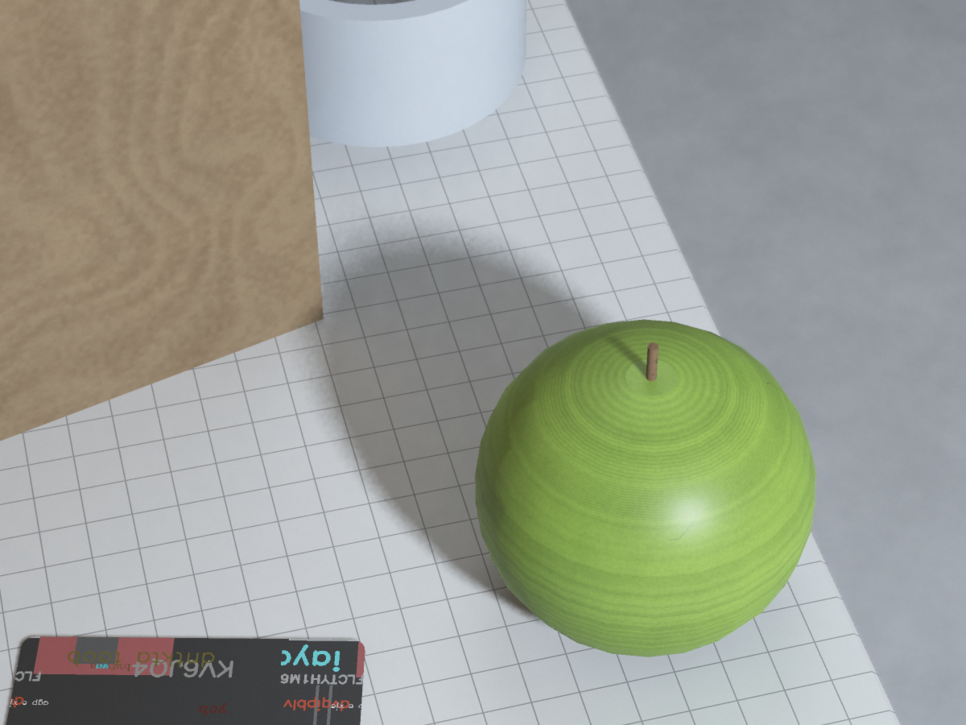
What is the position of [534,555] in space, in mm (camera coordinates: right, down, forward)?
(12, 45, 562)

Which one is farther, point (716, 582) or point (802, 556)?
point (802, 556)

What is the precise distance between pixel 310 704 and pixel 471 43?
22.6 cm

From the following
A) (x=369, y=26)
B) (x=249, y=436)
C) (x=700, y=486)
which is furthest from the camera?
(x=369, y=26)

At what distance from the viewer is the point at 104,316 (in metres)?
0.64

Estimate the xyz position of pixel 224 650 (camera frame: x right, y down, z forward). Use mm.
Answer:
(-64, 72, 601)

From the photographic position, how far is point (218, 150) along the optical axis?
0.62 meters

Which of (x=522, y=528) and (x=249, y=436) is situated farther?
(x=249, y=436)

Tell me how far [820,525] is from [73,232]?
100.1cm

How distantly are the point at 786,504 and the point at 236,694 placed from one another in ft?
0.47

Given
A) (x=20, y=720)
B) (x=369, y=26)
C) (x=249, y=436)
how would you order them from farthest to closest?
(x=369, y=26) → (x=249, y=436) → (x=20, y=720)

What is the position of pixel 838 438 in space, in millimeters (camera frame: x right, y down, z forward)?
(237, 51, 1609)

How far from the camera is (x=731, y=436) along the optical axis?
556mm

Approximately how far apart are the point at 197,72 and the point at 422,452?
120 millimetres

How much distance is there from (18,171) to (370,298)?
5.07 inches

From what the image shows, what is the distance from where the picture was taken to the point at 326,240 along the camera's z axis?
709mm

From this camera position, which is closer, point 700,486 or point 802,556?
point 700,486

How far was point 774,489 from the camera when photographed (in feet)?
1.83

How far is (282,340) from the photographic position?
68.0cm

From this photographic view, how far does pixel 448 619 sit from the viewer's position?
0.61 metres

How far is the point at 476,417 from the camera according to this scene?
0.66m

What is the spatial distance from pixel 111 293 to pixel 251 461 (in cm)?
5.8

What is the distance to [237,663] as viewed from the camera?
1.964ft
